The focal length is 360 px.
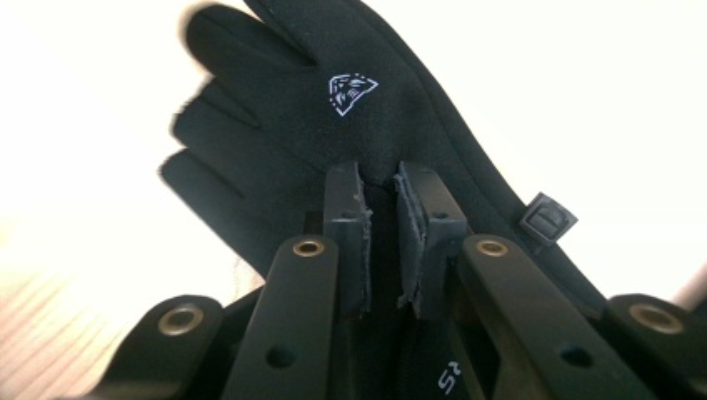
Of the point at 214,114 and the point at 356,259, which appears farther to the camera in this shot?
the point at 214,114

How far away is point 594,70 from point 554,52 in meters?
0.019

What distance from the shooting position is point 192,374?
5.0 centimetres

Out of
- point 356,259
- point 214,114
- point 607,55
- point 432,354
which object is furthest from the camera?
point 607,55

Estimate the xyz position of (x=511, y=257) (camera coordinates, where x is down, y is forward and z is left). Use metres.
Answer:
(0.012, 0.073, -0.032)

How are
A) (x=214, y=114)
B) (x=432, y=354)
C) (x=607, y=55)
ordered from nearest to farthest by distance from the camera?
(x=432, y=354)
(x=214, y=114)
(x=607, y=55)

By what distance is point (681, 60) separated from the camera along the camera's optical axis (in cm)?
15.4

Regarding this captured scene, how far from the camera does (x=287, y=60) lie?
0.426ft

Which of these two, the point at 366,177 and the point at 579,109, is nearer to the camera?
the point at 366,177

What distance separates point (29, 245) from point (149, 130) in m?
0.064

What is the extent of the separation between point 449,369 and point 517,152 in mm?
90

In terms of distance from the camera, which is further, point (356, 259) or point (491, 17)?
point (491, 17)

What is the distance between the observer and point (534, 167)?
0.482 feet

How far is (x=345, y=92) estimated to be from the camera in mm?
122

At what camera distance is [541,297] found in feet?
0.202

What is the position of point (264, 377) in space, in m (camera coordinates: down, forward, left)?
(0.024, 0.048, 0.012)

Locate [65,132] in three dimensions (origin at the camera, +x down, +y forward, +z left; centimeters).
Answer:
(-2.8, 15.0, 12.0)

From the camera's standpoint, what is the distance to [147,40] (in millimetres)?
158

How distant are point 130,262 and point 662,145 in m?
0.220

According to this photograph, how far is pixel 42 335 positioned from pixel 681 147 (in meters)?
0.264

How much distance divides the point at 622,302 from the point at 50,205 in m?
0.188

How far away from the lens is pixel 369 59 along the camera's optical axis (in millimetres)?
122

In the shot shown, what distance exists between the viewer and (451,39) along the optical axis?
0.517ft
